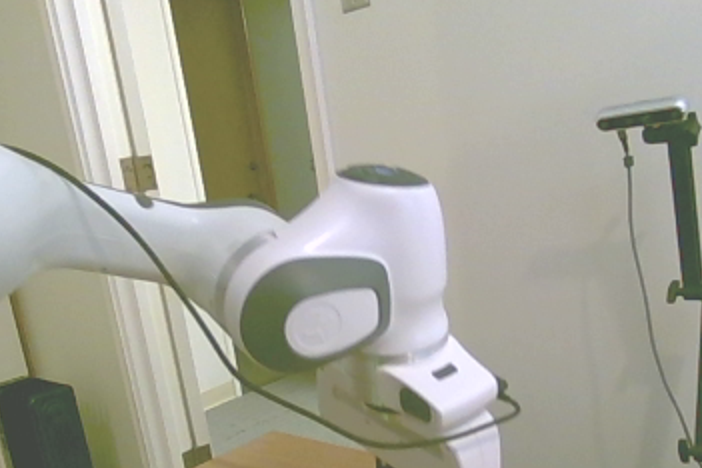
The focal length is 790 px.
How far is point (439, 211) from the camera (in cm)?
57.0
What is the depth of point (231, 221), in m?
0.59
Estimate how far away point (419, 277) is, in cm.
56.7
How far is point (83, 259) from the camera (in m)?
0.55
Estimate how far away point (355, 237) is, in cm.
53.8
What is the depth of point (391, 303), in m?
0.56
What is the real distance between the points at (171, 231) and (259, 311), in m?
0.12
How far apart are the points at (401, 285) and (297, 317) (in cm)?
8.7
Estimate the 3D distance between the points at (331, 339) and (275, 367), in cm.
4.3
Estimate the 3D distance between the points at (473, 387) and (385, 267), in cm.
11.6
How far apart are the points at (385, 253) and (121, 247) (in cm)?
18.9
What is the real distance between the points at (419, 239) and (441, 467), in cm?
18.2
